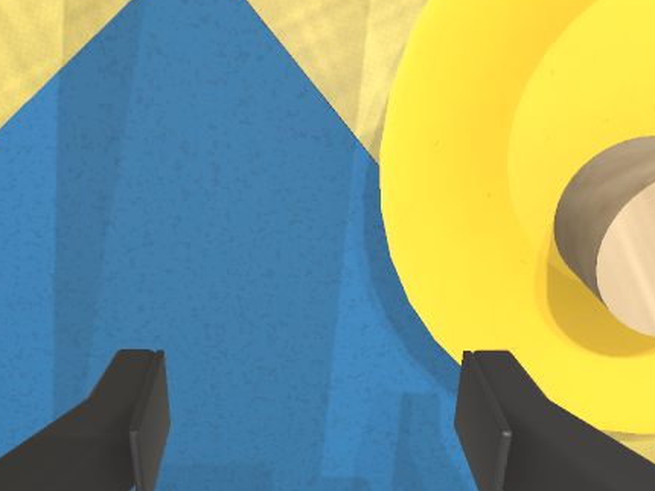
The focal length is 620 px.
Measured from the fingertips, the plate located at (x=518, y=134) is 8cm away.
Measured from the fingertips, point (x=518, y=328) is 7cm away.
